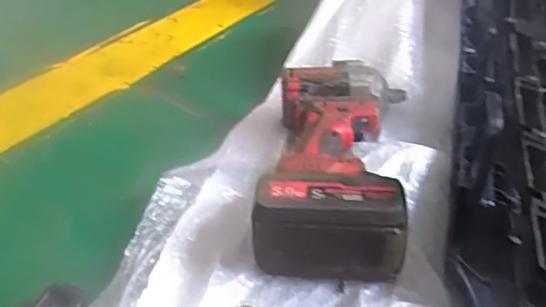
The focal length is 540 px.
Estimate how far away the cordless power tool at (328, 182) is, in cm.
51.3
